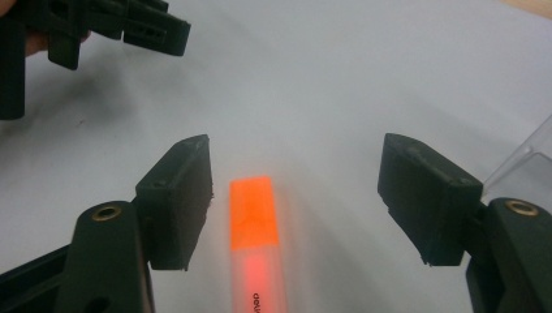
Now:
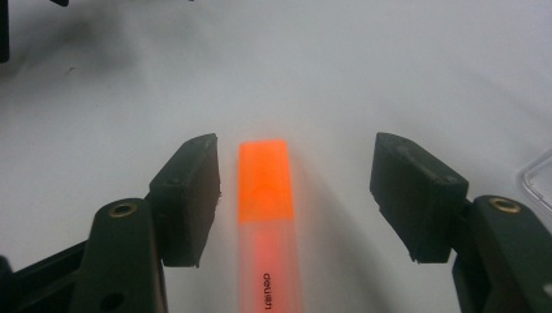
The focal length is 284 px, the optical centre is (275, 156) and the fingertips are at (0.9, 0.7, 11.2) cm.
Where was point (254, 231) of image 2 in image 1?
[244, 257]
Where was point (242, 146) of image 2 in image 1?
[232, 183]
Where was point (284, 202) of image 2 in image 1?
[270, 231]
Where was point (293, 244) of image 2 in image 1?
[280, 267]
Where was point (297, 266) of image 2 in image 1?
[283, 286]
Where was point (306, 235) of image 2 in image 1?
[292, 258]
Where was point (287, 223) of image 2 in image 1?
[273, 248]
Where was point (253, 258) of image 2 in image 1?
[243, 282]
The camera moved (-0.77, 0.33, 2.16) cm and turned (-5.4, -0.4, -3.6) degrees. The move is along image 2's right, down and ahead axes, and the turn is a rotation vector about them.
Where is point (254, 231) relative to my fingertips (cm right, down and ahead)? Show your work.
In image 1: (244, 257)
Lens distortion: small
With the camera's turn undone = (244, 257) rotated by (5.4, 0.4, 3.6) degrees = (242, 226)
Shift in x = 242 - 254 = -12 px
Pixels from centre = 242 - 275 = -33 px
Depth = (focal length · move right - pixels from centre · move ahead) / shift = (284 · (-0.77) - (-33) · 2.16) / (-12) = (-218.68 - (-71.28)) / (-12) = -147.4 / (-12) = 12.3 cm
Right of the camera = (x - centre x) · depth / focal length = (254 - 275) · 12.3 / 284 = -0.9 cm
Down from the camera = (y - centre y) · depth / focal length = (231 - 156) · 12.3 / 284 = 3.2 cm
Offset = (right, down, depth) - fingertips = (-0.9, 3.2, 12.3) - (0.9, 0.7, 11.2) = (-1.8, 2.5, 1.1) cm
Would the fingertips close on that exact spot? no
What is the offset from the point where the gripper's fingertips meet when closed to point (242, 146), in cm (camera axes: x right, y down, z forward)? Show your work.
In image 1: (232, 183)
Lens distortion: small
With the camera's turn undone = (232, 183) rotated by (5.4, 0.4, 3.6) degrees = (233, 153)
Shift in x = 233 - 242 = -9 px, too small to triangulate
Depth by eye ≈ 13.9 cm
Right of the camera = (x - centre x) · depth / focal length = (242 - 275) · 13.9 / 284 = -1.6 cm
Down from the camera = (y - centre y) · depth / focal length = (146 - 156) · 13.9 / 284 = -0.5 cm
Offset = (right, down, depth) - fingertips = (-1.6, -0.5, 13.9) - (0.9, 0.7, 11.2) = (-2.5, -1.2, 2.7) cm
Would the fingertips close on that exact spot? no
